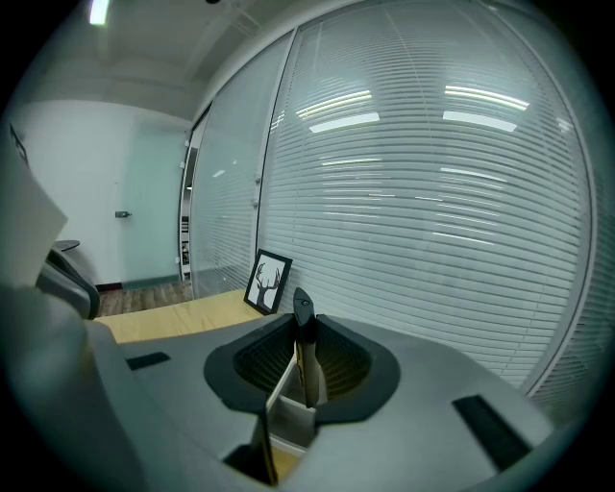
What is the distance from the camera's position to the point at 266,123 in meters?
0.488

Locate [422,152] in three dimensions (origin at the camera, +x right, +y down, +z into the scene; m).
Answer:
(0.271, -0.219, 0.258)

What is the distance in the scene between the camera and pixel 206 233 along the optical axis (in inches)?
34.82

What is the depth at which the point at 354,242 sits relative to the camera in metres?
0.369

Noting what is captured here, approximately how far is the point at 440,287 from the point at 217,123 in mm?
1587

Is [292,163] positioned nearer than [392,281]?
No

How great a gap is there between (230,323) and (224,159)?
0.869m

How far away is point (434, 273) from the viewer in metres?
0.262

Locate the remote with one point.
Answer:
[303,348]

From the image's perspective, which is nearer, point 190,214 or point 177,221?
point 190,214

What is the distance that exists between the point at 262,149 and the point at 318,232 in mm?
406

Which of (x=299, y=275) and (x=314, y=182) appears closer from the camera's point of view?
(x=314, y=182)

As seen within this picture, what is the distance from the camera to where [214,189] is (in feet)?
2.614

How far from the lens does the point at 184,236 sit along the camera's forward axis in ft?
5.938

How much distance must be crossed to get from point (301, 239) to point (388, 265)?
0.876ft

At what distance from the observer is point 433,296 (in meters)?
0.261

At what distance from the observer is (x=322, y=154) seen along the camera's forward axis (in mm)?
407

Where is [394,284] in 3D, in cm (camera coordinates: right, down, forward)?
(20.8, 9.9, 31.5)
